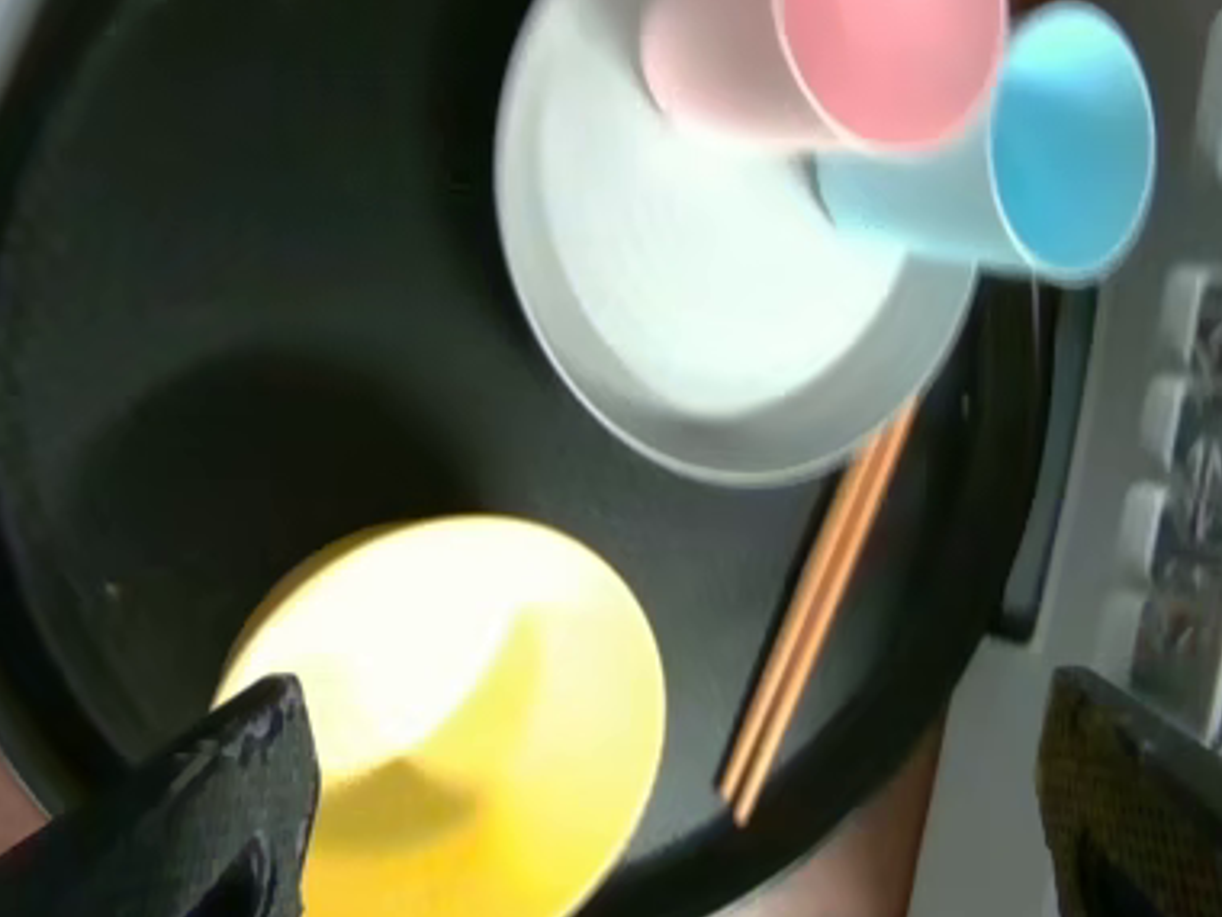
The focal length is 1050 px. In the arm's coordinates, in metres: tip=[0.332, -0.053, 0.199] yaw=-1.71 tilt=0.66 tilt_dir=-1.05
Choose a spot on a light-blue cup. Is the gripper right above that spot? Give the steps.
Light-blue cup: at (950, 207)
Where the gripper would land: (269, 436)
Gap right in the picture ≈ 0.174 m
Gap up in the picture ≈ 0.063 m
Picture right, in the arm's axes = (cos(yaw), sin(yaw)) = (cos(-1.71), sin(-1.71)) = (-0.139, -0.990)
Picture up, in the arm's axes = (-sin(yaw), cos(yaw)) = (0.990, -0.139)
Move = gap right · picture right + gap up · picture up = 0.174 · (-0.139, -0.990) + 0.063 · (0.990, -0.139) = (0.038, -0.181) m
Goal = tip + move = (0.332, -0.053) + (0.038, -0.181) = (0.370, -0.234) m
Distance to move = √(0.038² + (-0.181)²) = 0.185 m
Lined up (within 0.02 m)? 0.185 ≥ 0.02, so no
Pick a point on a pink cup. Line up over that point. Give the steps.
Pink cup: at (821, 37)
Where the gripper would land: (269, 436)
Gap right in the picture ≈ 0.116 m
Gap up in the picture ≈ 0.101 m
Picture right, in the arm's axes = (cos(yaw), sin(yaw)) = (cos(-1.71), sin(-1.71)) = (-0.139, -0.990)
Picture up, in the arm's axes = (-sin(yaw), cos(yaw)) = (0.990, -0.139)
Move = gap right · picture right + gap up · picture up = 0.116 · (-0.139, -0.990) + 0.101 · (0.990, -0.139) = (0.084, -0.129) m
Goal = tip + move = (0.332, -0.053) + (0.084, -0.129) = (0.416, -0.182) m
Distance to move = √(0.084² + (-0.129)²) = 0.154 m
Already lined up (within 0.02 m)? 0.154 ≥ 0.02, so no
